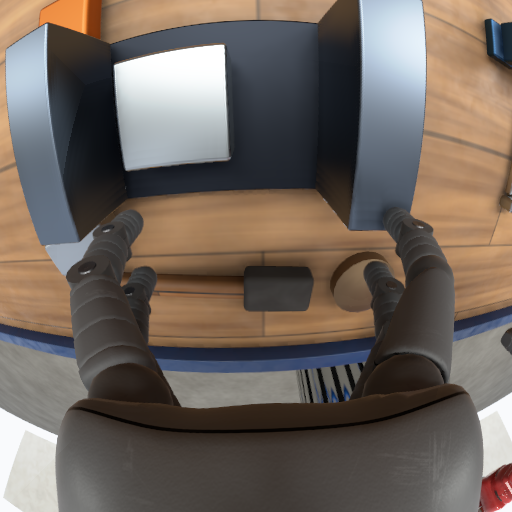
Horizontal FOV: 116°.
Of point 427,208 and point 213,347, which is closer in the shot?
point 427,208

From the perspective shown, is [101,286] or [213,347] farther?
[213,347]

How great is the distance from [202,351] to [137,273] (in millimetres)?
223

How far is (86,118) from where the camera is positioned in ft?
0.405

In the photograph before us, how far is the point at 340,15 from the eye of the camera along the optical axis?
9.0 centimetres

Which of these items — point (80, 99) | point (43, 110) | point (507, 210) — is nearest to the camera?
point (43, 110)

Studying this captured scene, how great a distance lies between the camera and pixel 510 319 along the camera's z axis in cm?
32.5

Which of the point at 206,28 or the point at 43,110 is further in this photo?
the point at 206,28

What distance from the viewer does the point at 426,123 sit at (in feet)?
0.599

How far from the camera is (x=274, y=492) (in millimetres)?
20

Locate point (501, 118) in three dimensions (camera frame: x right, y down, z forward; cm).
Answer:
(29.2, -16.4, 16.5)

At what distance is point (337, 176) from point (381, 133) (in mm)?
43

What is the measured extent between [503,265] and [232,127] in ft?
1.507

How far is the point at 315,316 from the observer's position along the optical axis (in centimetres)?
30.5

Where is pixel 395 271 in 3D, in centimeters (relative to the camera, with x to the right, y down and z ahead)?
(16.8, 1.9, 27.3)

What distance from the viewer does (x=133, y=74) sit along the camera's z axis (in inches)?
4.38

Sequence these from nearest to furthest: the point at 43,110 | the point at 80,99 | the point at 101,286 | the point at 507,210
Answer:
1. the point at 101,286
2. the point at 43,110
3. the point at 80,99
4. the point at 507,210

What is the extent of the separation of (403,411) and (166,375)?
217.7 centimetres

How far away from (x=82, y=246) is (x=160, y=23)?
0.705 feet

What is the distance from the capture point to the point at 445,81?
157 millimetres

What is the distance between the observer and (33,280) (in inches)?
10.55

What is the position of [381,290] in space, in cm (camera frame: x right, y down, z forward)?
(6.4, 1.8, 11.8)

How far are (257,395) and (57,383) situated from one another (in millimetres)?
2447
